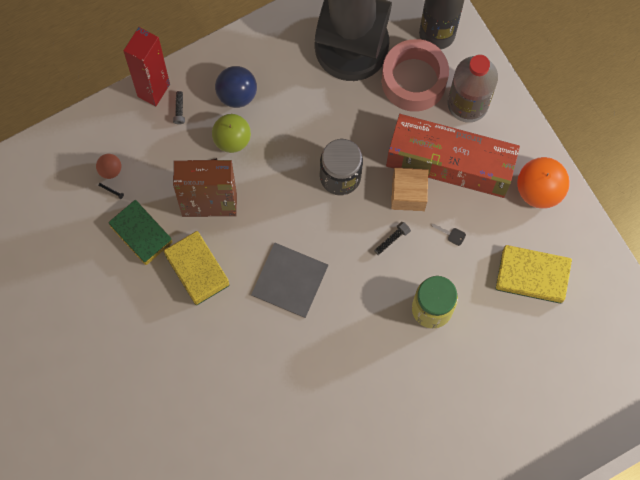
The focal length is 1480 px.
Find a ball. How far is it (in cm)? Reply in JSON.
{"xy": [236, 86], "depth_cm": 231.2}
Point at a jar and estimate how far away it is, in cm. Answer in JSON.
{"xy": [434, 302], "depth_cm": 218.9}
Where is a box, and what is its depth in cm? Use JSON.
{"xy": [453, 155], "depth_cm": 227.6}
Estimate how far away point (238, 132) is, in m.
2.303
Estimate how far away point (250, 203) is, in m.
2.330
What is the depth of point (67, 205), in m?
2.326
